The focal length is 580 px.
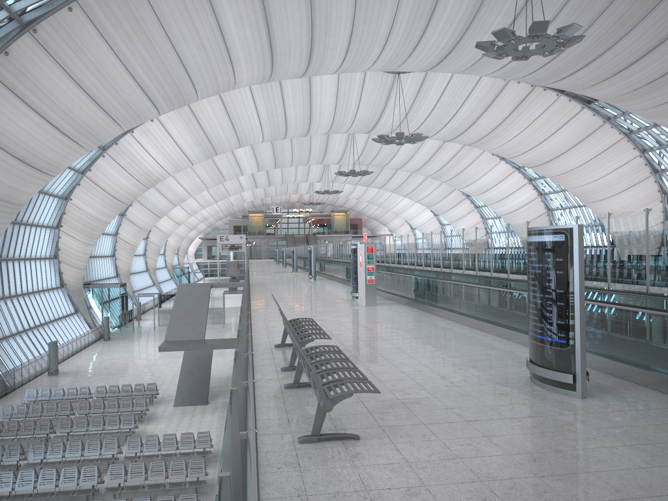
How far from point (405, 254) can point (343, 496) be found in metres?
19.2

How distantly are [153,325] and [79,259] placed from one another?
10.7 meters

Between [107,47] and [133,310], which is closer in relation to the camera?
[107,47]

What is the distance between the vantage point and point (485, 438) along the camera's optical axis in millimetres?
4999

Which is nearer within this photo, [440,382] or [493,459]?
[493,459]

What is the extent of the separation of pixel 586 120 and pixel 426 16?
2378 cm

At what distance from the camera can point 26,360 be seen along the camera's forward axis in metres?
32.6

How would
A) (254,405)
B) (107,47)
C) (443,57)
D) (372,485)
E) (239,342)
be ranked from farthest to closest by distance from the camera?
(443,57), (107,47), (239,342), (372,485), (254,405)

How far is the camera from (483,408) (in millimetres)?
5927

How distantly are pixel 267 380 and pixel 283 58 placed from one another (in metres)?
24.1

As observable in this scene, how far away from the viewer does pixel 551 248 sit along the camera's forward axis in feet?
21.3

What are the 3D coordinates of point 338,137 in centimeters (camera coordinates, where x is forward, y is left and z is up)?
(6143, -45, 1202)

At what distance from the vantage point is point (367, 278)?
16.9 m

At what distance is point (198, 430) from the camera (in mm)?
21561

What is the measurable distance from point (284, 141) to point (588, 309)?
54910 millimetres

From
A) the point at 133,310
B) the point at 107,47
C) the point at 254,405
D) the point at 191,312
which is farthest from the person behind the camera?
the point at 133,310

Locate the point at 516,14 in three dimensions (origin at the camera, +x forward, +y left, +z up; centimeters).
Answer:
(2730, -860, 1116)

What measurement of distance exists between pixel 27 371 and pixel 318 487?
31.8 metres

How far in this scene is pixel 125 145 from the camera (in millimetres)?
41011

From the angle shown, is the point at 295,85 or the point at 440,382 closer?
the point at 440,382

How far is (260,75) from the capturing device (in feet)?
99.7

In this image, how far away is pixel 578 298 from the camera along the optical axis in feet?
20.4

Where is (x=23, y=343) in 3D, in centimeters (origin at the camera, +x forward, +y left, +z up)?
(3343, 1793, -537)
